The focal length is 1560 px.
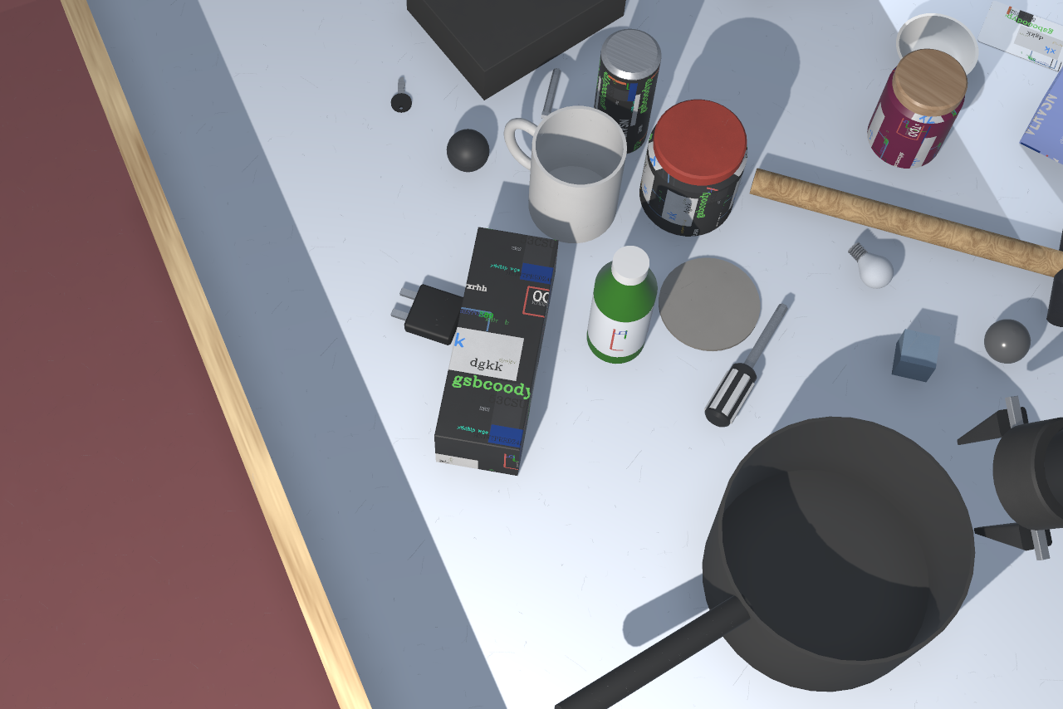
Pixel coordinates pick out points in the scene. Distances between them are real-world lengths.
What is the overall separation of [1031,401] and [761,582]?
0.996 feet

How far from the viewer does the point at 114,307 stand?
2.273 m

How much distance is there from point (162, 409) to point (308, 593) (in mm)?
1160

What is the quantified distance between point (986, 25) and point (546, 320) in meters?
0.552

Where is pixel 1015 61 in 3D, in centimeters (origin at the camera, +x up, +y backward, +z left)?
(28.8, -152.8, -47.5)

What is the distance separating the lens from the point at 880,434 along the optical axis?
1.252 metres

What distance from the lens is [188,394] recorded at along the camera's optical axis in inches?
87.48

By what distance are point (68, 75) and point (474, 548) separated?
1437 mm

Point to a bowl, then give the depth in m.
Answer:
[939,38], 1.530 m

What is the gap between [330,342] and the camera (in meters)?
1.382

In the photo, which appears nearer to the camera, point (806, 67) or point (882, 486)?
point (882, 486)

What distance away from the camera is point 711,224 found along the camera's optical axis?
141.8cm

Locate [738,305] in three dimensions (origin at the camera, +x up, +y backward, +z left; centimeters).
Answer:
(4.4, -140.6, -18.7)

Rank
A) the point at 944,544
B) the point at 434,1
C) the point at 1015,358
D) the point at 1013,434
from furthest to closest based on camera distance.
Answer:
the point at 434,1 → the point at 1015,358 → the point at 944,544 → the point at 1013,434

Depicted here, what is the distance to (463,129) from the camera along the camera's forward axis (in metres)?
1.436

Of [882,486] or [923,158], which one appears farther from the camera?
[923,158]

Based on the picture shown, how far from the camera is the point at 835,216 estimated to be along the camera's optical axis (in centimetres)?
143.9

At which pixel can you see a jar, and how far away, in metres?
(693, 168), 1.344 metres

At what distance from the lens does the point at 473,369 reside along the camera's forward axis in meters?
1.307
